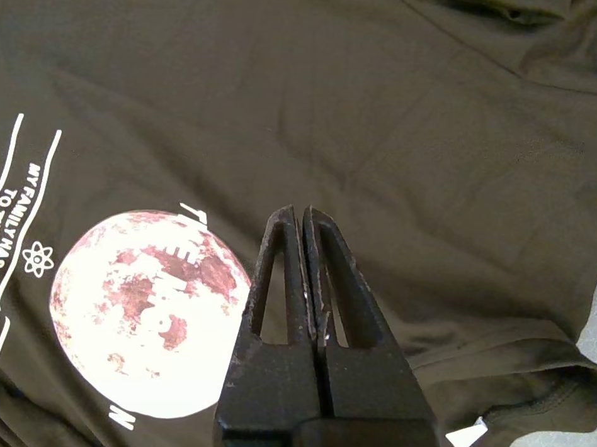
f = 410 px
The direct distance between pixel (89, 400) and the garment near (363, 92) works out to 27.4 centimeters.
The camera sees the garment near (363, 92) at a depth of 24.2 centimeters.
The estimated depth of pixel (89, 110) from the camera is 24.2 centimeters.
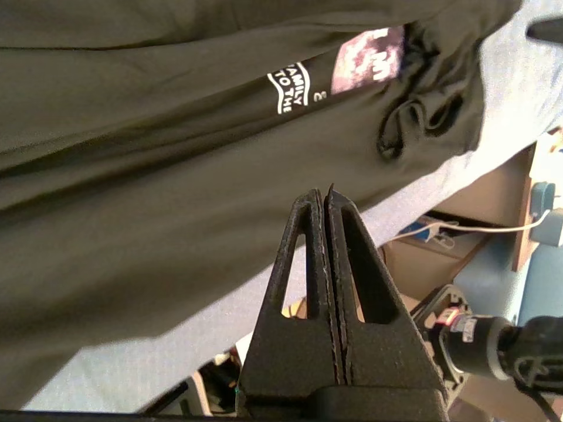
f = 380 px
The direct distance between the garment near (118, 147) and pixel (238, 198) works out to 7.9 centimeters.
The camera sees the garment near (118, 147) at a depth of 19.2 centimeters.
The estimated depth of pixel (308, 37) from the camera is 26.1 centimeters.
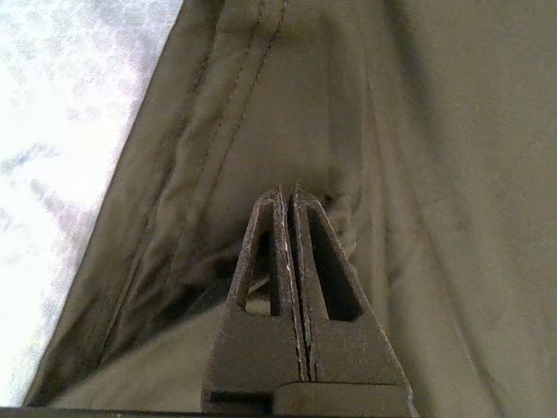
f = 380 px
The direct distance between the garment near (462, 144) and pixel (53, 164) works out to 15.9 centimeters.
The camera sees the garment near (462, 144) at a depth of 16.6 centimeters.
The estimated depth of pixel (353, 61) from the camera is 14.3 centimeters.
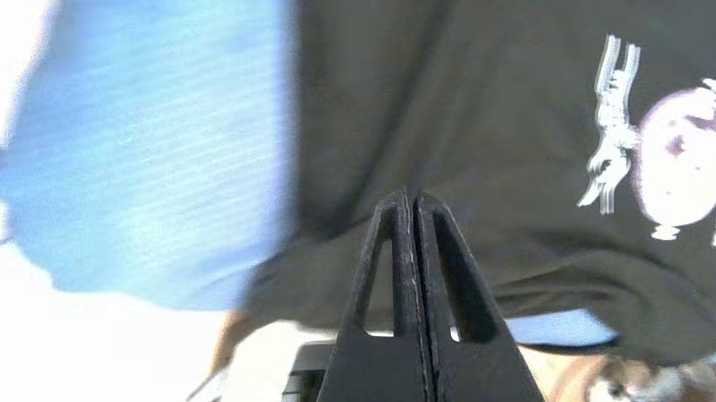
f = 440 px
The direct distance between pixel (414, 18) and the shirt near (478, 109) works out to 7.9 centimeters.
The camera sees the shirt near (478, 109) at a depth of 32.1 centimeters.
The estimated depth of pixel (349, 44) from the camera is 28.7 centimeters.
